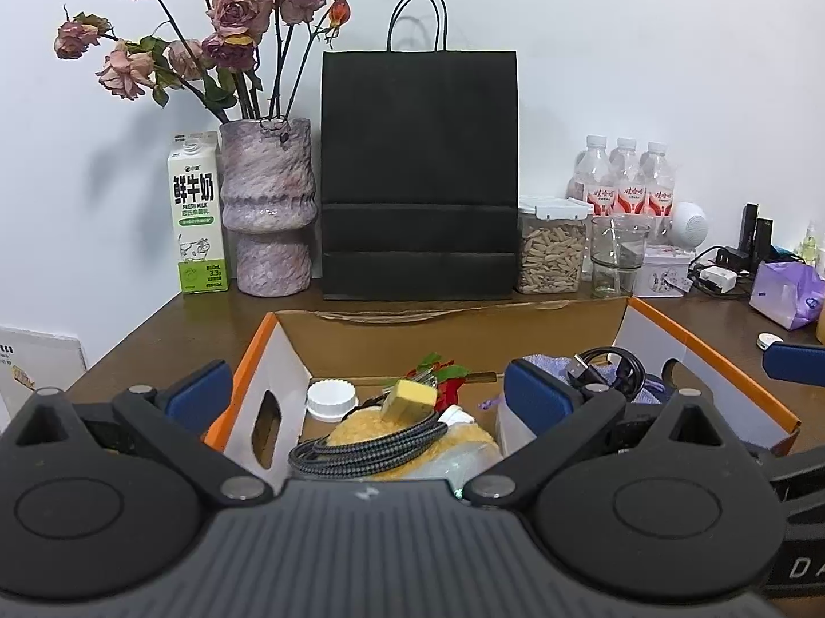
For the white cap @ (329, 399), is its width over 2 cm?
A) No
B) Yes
B
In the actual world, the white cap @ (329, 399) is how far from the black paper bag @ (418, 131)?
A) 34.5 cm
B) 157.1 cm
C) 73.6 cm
A
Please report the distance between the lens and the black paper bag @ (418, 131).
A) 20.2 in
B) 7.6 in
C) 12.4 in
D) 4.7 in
A
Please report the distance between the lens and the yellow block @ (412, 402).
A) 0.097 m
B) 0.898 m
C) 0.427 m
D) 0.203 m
D
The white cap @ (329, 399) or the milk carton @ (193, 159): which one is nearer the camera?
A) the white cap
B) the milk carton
A
